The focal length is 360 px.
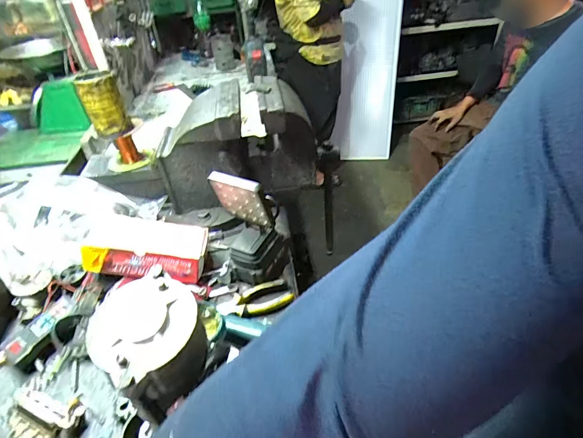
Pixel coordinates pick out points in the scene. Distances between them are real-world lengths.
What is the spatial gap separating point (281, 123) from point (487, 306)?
617 millimetres

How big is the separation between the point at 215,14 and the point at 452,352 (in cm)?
257.9

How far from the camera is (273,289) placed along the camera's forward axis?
672 millimetres

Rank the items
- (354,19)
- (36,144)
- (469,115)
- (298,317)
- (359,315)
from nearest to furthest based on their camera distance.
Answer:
(359,315)
(298,317)
(36,144)
(469,115)
(354,19)

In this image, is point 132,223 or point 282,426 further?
point 132,223

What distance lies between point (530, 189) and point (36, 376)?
0.700 meters

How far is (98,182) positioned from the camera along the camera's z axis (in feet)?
2.530

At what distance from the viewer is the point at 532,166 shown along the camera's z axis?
0.461 feet

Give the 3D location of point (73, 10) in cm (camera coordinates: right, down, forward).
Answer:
(-51.6, -49.3, 86.1)

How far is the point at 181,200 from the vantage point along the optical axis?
2.685 ft

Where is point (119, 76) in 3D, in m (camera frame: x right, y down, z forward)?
(-0.545, -0.452, 1.152)

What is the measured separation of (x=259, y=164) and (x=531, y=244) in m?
0.681

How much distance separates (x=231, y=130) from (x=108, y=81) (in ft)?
0.805

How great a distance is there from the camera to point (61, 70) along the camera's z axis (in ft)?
4.066

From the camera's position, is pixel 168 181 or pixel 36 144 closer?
pixel 168 181

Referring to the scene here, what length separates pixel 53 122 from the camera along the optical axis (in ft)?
4.428

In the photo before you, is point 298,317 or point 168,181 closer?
point 298,317

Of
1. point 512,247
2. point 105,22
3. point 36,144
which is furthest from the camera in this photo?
point 36,144

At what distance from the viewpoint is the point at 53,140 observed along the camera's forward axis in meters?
1.337

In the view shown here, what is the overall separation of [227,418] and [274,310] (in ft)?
1.513

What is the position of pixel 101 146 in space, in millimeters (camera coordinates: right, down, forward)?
(-553, -209, 1056)

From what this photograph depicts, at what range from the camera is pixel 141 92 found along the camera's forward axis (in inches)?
59.11

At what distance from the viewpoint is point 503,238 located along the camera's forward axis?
0.459 feet
